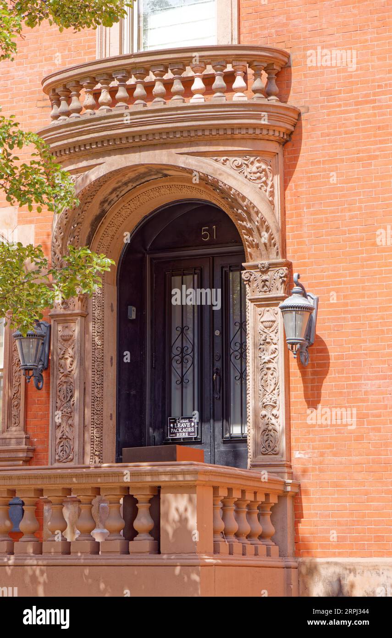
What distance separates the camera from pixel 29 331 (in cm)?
1149

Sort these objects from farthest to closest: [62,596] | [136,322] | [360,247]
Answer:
[136,322]
[360,247]
[62,596]

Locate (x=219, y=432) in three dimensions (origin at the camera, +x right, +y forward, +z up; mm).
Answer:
(291, 11852, -1379)

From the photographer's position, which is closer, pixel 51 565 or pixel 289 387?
pixel 51 565

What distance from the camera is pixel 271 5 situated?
11445 millimetres

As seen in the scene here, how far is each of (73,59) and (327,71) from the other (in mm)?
3371

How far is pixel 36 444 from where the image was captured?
11.8 m

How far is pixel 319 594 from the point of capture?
10.1 meters

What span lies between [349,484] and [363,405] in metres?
0.84

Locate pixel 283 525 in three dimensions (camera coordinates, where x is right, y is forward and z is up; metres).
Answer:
(0.92, 10.27, -2.18)

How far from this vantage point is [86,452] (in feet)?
37.3

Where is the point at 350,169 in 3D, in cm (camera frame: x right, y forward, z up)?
(170, 1073, 165)

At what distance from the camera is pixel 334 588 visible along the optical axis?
10031 mm

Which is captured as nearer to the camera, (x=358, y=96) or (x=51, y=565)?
(x=51, y=565)

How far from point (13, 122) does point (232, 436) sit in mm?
4515

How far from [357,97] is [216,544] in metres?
5.21

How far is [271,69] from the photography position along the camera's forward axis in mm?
11133

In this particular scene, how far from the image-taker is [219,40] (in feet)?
38.1

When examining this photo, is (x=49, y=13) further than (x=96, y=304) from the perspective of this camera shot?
No

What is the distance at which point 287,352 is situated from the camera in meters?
10.7

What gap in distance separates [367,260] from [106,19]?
3.71m

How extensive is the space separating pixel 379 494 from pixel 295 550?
110 centimetres

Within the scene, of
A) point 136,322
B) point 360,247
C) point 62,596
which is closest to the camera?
point 62,596
